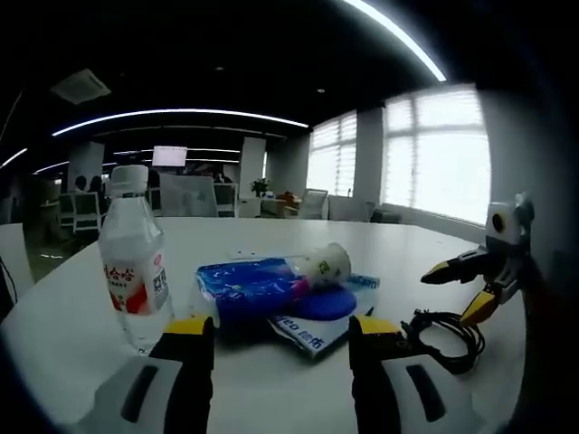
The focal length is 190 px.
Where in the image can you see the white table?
(81,307)

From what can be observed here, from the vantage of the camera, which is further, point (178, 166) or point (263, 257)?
point (178, 166)

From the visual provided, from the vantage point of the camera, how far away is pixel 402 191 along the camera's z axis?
2306mm

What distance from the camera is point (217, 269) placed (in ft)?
0.712

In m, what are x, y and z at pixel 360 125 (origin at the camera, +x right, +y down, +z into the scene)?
(1.398, -1.962, 3.004)

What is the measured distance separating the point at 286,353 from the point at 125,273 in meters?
0.171

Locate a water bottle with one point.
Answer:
[134,271]

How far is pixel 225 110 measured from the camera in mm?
3477

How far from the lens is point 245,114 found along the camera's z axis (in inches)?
144.82

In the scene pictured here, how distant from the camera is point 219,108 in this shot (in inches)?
134.83

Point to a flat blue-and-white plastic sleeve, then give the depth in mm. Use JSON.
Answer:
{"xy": [318, 327], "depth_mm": 200}

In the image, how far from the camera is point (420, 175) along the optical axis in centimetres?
199.3

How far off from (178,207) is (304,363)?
134.4cm

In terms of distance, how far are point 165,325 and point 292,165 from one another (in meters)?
5.888

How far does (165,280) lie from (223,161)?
6098mm

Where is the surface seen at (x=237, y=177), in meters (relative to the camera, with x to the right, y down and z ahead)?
(-1.495, -1.622, 5.668)

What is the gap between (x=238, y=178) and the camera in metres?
5.617

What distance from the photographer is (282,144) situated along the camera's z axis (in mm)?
6024

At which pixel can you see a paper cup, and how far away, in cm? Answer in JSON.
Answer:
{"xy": [327, 265], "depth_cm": 28.5}

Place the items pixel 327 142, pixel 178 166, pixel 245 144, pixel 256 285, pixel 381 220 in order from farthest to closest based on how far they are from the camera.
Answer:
pixel 245 144, pixel 327 142, pixel 178 166, pixel 381 220, pixel 256 285

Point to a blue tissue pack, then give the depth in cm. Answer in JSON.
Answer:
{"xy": [249, 287], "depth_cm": 19.3}

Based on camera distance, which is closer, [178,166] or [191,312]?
[191,312]
